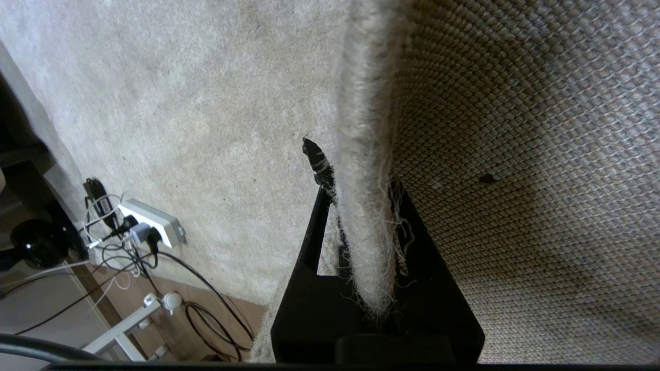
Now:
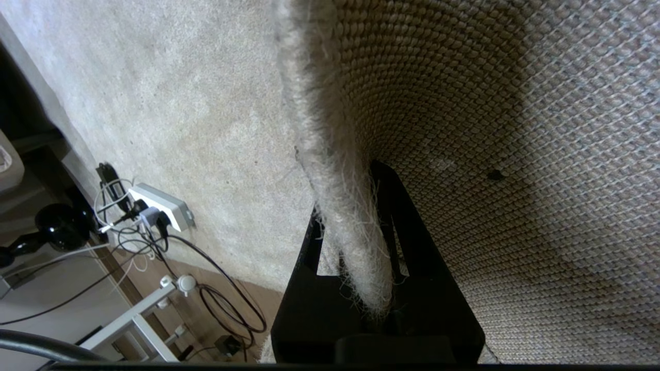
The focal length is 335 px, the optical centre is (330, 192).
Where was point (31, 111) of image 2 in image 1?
[15, 124]
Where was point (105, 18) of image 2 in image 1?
[109, 40]
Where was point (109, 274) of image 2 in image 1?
[87, 294]
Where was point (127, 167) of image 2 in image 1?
[117, 182]
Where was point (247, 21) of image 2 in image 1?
[254, 50]
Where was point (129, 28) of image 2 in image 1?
[132, 50]
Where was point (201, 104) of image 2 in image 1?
[202, 124]
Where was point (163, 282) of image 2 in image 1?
[146, 300]
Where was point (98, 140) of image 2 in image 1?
[87, 155]
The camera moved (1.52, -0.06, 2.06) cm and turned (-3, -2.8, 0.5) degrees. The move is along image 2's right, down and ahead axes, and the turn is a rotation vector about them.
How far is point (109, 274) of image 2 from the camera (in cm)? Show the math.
Match in image 1: (87, 294)
Lens distortion: small
Corrected for the turn = (87, 294) rotated by (3, 2.8, -0.5) degrees = (115, 274)
Shift in x = 115 - 109 = 6 px, too small to triangulate
Estimated depth: about 170.5 cm
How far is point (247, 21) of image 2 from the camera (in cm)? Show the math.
Match in image 1: (254, 50)
Lens distortion: small
Corrected for the turn = (254, 50) rotated by (3, 2.8, -0.5) degrees = (268, 31)
Shift in x = 268 - 247 = 21 px
Pixels from centre = 268 - 330 = -62 px
Depth = (focal length * move right - pixels from centre * move ahead) / shift = (335 * 1.52 - (-62) * 2.06) / 21 = (509.2 - (-127.72)) / 21 = 636.92 / 21 = 30.3 cm
